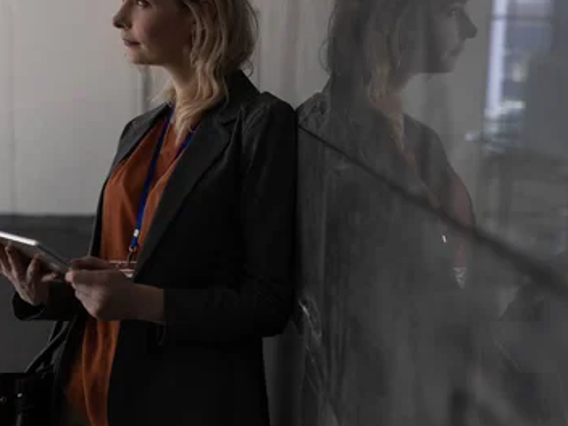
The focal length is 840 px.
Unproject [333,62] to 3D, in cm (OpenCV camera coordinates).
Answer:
(7, -23, 127)

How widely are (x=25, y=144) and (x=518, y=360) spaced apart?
7406 mm

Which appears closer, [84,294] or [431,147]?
[431,147]

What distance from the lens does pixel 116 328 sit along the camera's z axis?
155 centimetres

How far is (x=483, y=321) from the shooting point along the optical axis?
0.64 m

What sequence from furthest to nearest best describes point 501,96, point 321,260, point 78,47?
point 78,47, point 321,260, point 501,96

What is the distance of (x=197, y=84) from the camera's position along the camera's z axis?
1.53m

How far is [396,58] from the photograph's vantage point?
92 centimetres

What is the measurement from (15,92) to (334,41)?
6699mm

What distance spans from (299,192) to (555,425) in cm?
100

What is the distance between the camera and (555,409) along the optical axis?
1.71ft

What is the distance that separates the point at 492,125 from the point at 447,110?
0.12 m

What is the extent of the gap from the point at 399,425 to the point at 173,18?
91 cm

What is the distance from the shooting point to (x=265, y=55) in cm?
236

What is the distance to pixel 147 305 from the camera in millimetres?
1358

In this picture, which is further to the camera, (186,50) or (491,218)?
(186,50)

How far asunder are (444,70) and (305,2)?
875 mm

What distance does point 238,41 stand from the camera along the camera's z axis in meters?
1.54

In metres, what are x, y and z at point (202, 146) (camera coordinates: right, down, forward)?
(-0.14, -0.12, 1.45)

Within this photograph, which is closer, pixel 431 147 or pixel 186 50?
pixel 431 147

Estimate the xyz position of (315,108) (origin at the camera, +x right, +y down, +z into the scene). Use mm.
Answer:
(51, -171, 1393)

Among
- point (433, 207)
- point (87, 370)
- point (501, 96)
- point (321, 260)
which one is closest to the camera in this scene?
point (501, 96)

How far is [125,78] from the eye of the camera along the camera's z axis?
24.5 feet
